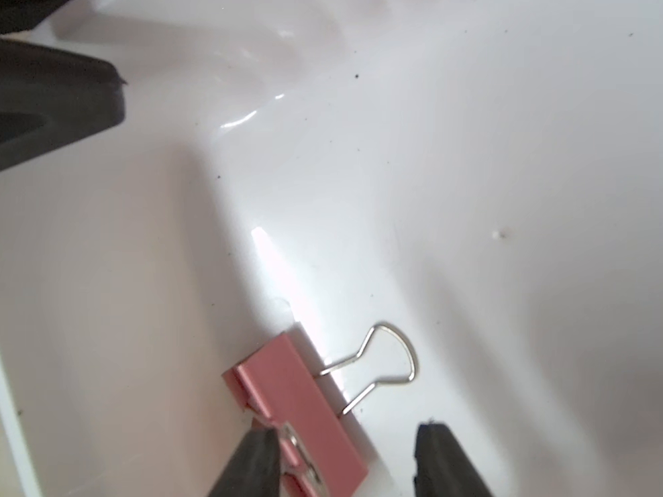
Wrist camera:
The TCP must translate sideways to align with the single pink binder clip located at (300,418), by 1.3 cm left.
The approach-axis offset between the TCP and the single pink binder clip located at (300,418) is 3.6 cm.
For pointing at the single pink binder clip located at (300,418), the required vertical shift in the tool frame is down.
